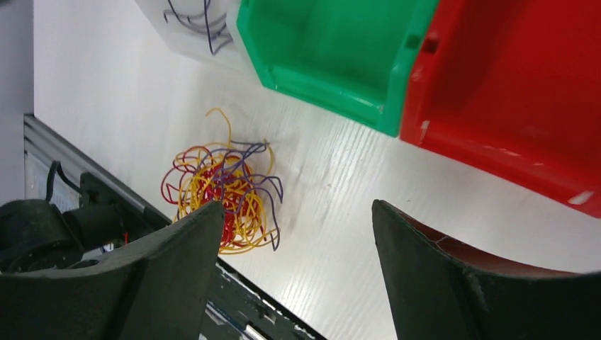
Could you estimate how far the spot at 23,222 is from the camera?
34.0 cm
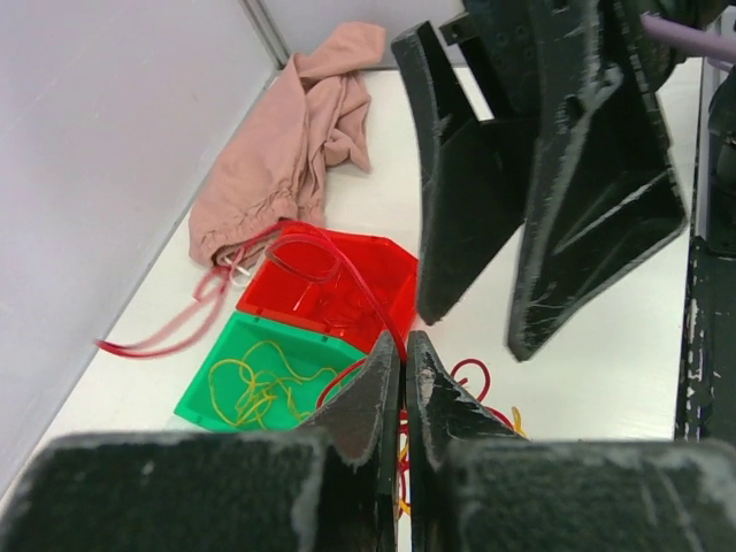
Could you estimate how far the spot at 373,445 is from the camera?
6.9 cm
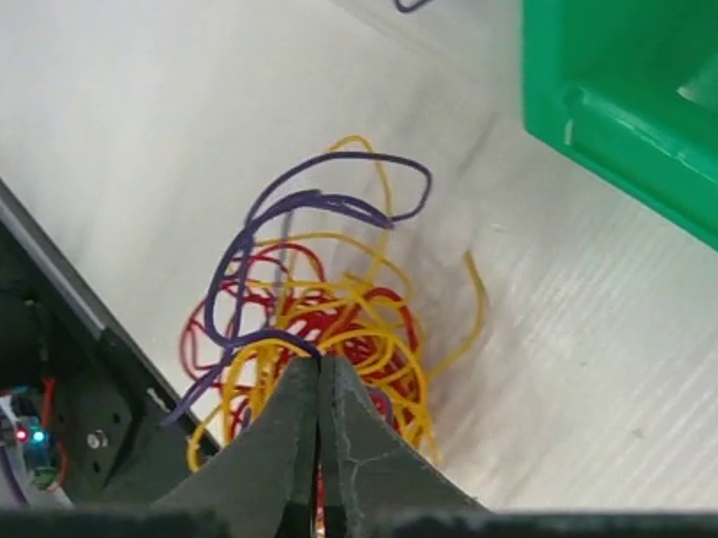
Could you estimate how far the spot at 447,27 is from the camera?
27.1 cm
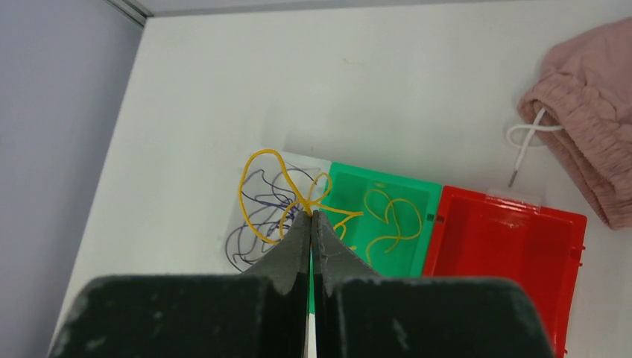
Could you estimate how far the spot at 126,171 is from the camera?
58.7 cm
